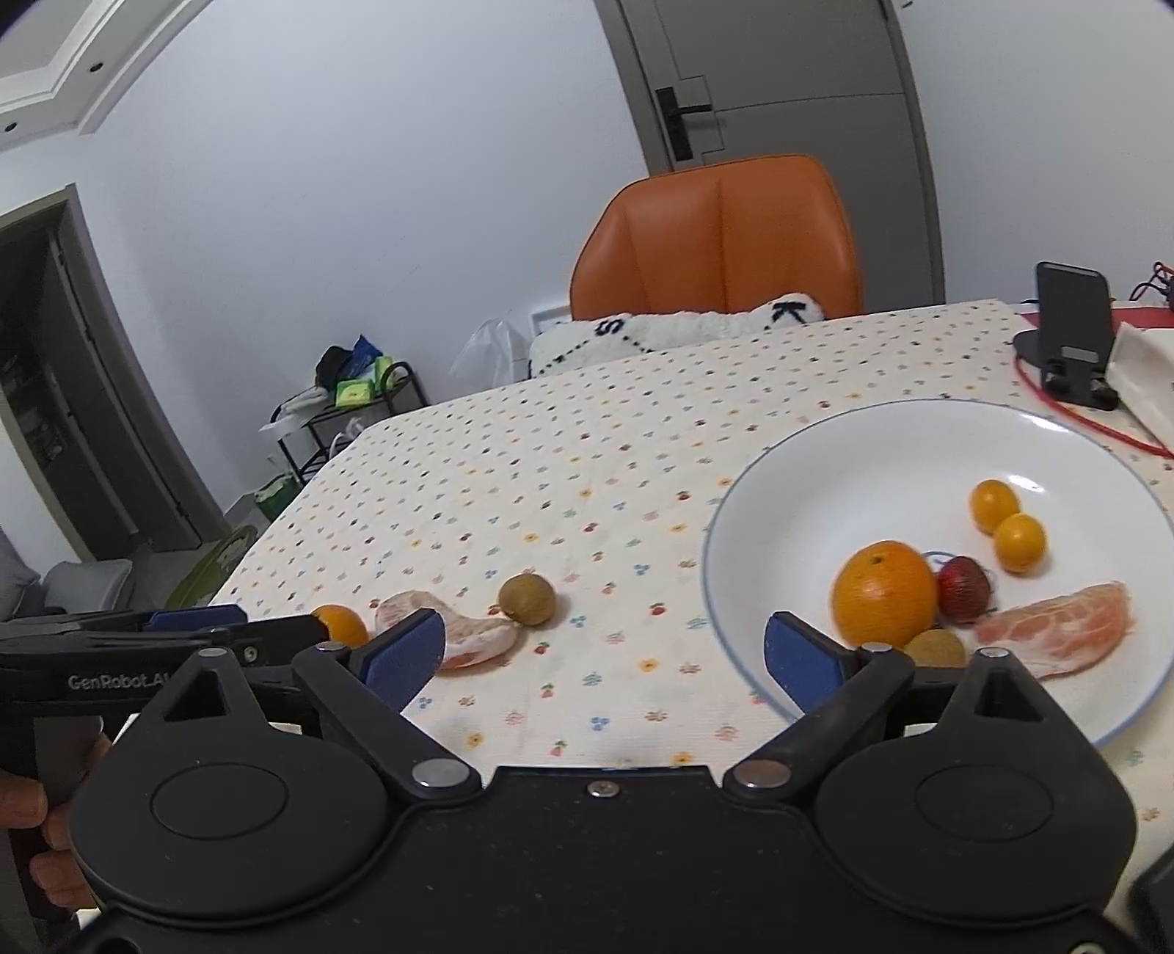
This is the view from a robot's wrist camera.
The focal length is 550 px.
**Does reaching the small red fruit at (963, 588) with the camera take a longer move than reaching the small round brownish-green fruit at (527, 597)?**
no

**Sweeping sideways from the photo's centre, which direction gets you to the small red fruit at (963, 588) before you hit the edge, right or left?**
right

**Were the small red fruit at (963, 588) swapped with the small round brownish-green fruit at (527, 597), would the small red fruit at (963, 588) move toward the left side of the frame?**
yes

